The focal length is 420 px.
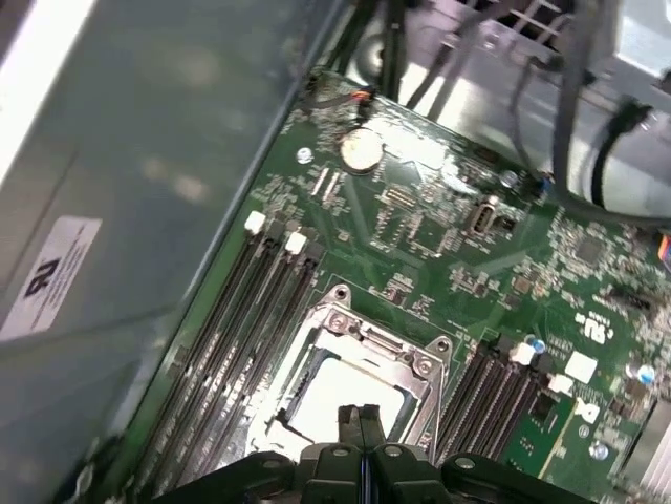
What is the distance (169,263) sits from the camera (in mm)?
161

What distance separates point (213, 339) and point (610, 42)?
7.68 inches

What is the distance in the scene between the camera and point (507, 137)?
0.220m

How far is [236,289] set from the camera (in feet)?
0.664

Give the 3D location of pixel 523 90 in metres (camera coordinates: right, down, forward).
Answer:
(0.101, -0.089, 0.220)

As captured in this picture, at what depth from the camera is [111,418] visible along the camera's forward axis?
0.194 metres

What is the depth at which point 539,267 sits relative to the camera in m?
0.206

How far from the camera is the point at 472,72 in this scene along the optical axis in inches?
8.70

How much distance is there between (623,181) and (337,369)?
0.595 feet

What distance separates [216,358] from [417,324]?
0.100 meters

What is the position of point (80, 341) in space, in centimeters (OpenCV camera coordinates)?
(-7.6, 2.5, 12.3)

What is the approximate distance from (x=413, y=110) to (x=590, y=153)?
9.7 centimetres

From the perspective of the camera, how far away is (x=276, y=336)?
0.203 meters

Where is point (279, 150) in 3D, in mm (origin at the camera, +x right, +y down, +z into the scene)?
(-27, -53, 206)

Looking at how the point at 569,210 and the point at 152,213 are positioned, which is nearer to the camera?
the point at 152,213

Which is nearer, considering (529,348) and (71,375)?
(71,375)

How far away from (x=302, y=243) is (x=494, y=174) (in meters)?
0.102

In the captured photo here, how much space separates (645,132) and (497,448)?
18.3 centimetres

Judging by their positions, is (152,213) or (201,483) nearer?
(201,483)

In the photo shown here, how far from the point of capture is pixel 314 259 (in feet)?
0.624

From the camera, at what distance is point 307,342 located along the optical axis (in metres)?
0.202

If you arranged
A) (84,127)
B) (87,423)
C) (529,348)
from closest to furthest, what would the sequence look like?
(84,127) < (87,423) < (529,348)

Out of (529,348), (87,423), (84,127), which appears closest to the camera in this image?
(84,127)
